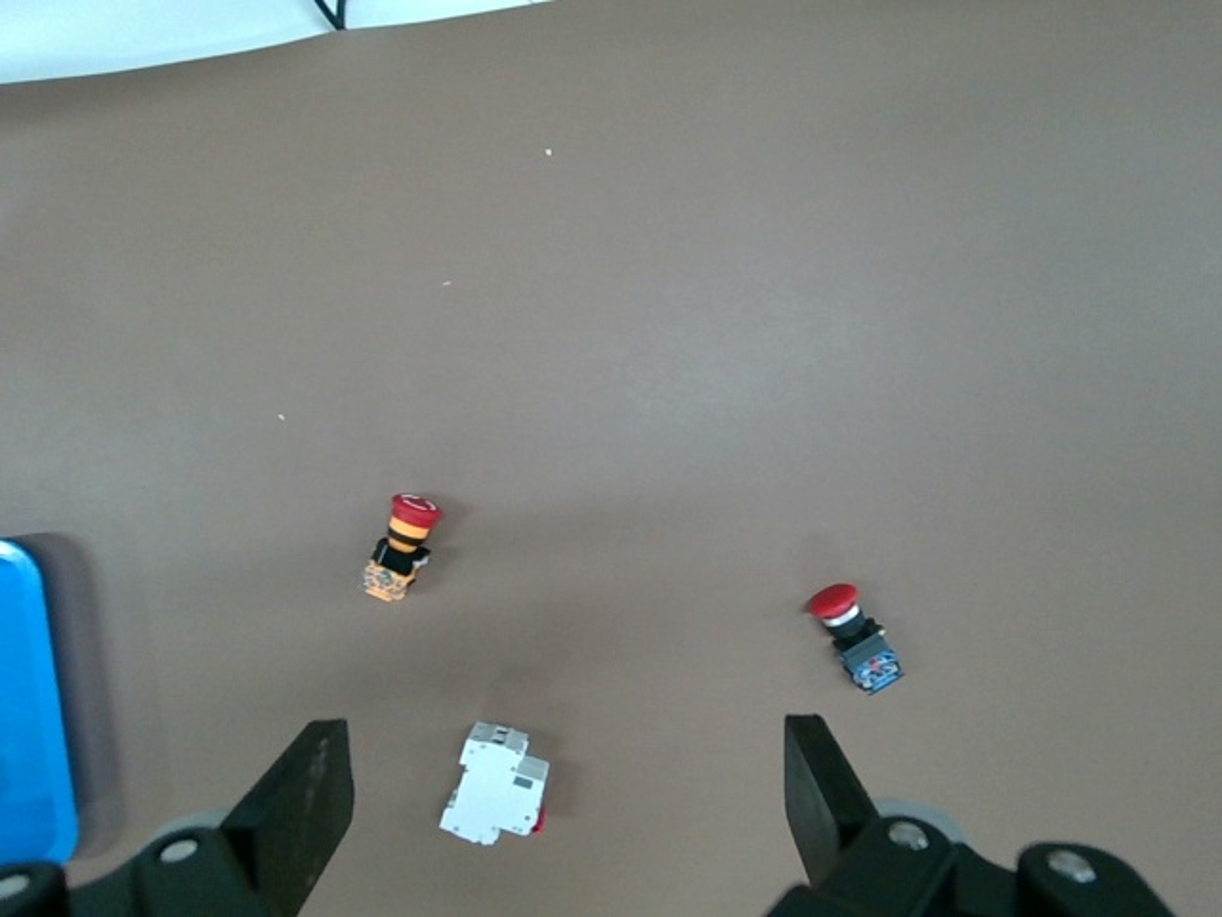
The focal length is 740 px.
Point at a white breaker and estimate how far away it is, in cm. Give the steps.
Location: (499, 797)
Edge pixels: (484, 843), (519, 732)
Span in pixels = sqrt((519 - 484)**2 + (843 - 732)**2) = 116 px
Actual span ~ 8.3 cm
Depth = focal length * actual span / span in pixels = 740 * 8.3 / 116 = 52.9 cm
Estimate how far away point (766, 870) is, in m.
0.584
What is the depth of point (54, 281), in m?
0.579
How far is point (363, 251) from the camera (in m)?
0.573
